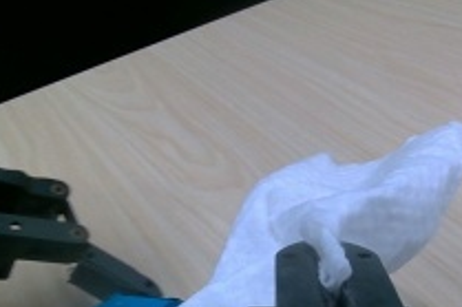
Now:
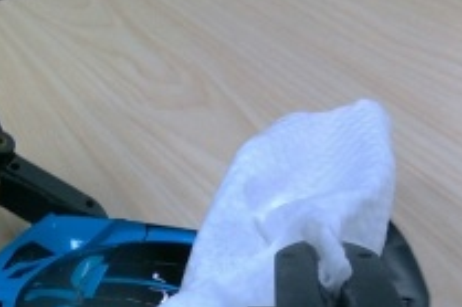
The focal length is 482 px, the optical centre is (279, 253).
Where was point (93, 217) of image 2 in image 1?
[153, 297]
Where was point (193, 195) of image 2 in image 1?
hidden
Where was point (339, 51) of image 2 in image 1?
[356, 136]
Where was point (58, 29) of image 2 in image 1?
[108, 113]
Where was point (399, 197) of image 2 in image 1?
[410, 275]
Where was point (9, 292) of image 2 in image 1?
out of view
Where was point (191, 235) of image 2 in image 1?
out of view
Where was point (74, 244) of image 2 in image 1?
out of view
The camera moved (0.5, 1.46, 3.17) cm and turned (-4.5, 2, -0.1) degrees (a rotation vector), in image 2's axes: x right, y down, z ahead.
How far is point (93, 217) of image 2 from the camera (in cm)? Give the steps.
Same point in image 1: (153, 297)
Lens distortion: small
With the camera's turn undone = (153, 297) rotated by (4.5, -2, 0.1) degrees = (135, 259)
Shift in x = 135 - 93 = 42 px
Pixels from centre = 135 - 279 = -144 px
Depth = (focal length * move right - pixels from centre * move ahead) / shift = (482 * 0.5 - (-144) * 3.17) / 42 = (241 - (-456.48)) / 42 = 697.48 / 42 = 16.6 cm
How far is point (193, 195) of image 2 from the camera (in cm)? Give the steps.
Same point in image 1: hidden, so can't triangulate
Estimated depth ~ 20.4 cm
